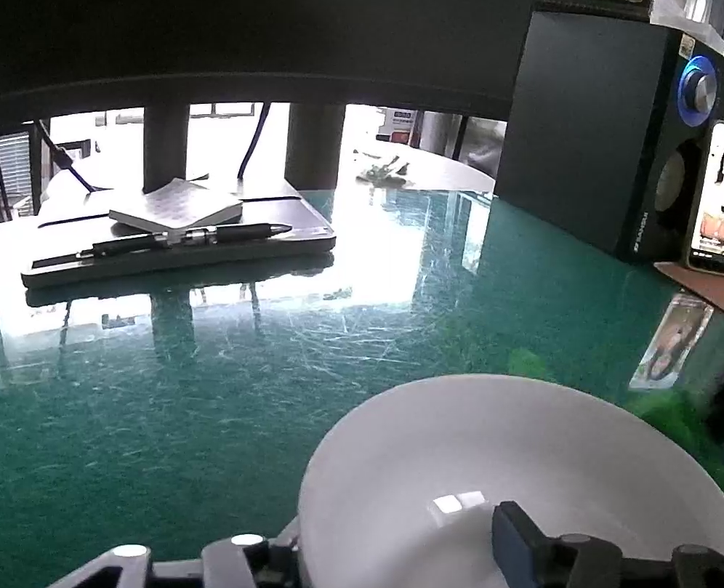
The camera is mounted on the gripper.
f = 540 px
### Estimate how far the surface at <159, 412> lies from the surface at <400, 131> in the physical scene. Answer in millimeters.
3063 mm

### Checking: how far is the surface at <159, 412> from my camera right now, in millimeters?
208 mm

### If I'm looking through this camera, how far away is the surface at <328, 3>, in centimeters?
33.9 cm

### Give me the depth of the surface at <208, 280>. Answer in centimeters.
32.7 cm

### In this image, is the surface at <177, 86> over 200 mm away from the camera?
yes

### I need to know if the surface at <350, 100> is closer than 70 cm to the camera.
yes

